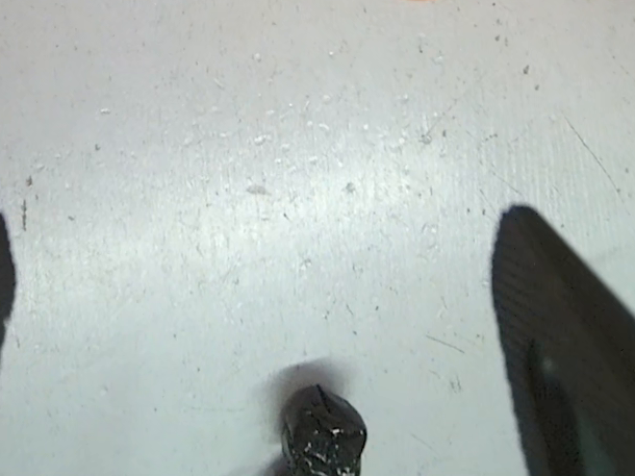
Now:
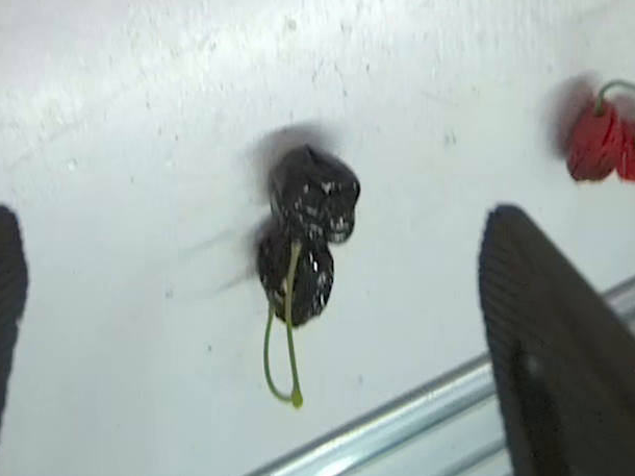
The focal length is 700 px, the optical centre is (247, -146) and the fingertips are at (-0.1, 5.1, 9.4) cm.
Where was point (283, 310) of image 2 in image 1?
out of view
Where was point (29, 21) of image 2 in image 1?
[78, 251]
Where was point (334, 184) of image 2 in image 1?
[342, 430]
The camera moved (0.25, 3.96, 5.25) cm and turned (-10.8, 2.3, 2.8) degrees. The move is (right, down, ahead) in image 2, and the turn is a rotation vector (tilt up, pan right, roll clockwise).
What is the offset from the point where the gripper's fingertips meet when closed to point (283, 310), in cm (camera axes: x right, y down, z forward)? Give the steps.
In image 1: out of view, so can't triangulate
Depth by eye: about 25.1 cm
Right of the camera: about 1.3 cm
Down from the camera: about 15.3 cm
From the fingertips = (right, down, depth) - fingertips = (1.3, 15.3, 25.1) - (-0.1, 5.1, 9.4) = (1.4, 10.2, 15.7) cm
Would closing now pinch that exact spot? no
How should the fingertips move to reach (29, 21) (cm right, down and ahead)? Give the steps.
In image 1: (78, 251)
Lens distortion: small, but non-square pixels can throw off triangulation
Depth by eye: about 22.6 cm
Right of the camera: about -7.0 cm
Down from the camera: about 5.0 cm
From the fingertips = (right, down, depth) - fingertips = (-7.0, 5.0, 22.6) - (-0.1, 5.1, 9.4) = (-6.9, -0.1, 13.2) cm
Would closing now pinch that exact spot? no
